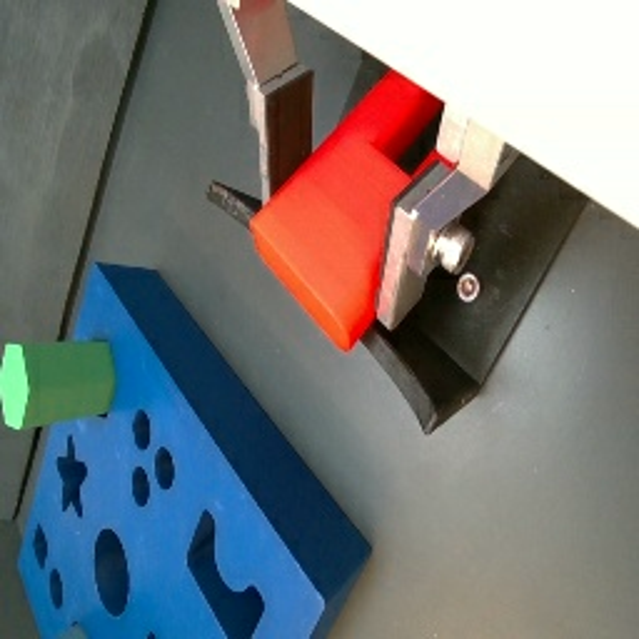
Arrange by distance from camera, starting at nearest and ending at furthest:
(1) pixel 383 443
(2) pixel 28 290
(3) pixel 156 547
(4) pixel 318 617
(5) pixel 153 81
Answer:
(4) pixel 318 617 → (1) pixel 383 443 → (3) pixel 156 547 → (5) pixel 153 81 → (2) pixel 28 290

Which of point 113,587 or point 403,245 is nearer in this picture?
point 403,245

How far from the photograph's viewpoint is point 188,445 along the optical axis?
216mm

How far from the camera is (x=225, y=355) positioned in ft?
0.89

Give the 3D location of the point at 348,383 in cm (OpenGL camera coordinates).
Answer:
(2.0, -2.5, -21.7)

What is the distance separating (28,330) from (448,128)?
0.42 meters

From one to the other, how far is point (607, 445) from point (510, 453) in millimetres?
35

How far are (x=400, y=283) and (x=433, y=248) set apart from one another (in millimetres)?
15

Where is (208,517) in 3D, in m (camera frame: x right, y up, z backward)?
(-0.058, -0.082, -0.217)

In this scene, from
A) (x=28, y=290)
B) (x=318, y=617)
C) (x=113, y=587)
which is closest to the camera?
(x=318, y=617)

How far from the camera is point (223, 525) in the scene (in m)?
0.20

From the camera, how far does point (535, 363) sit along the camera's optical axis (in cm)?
16.7

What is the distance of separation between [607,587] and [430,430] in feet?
0.34

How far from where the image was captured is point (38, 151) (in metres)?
0.33

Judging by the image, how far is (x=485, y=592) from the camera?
177 millimetres

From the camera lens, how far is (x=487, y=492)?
0.18 metres

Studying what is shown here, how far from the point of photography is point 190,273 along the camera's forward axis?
0.29m

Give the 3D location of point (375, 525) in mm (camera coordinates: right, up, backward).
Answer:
(34, -81, -207)

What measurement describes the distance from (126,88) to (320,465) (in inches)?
11.64

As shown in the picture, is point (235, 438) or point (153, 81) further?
point (153, 81)

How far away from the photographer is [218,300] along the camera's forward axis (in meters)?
0.27

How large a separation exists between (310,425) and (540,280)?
0.13 metres

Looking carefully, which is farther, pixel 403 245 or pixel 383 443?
pixel 383 443
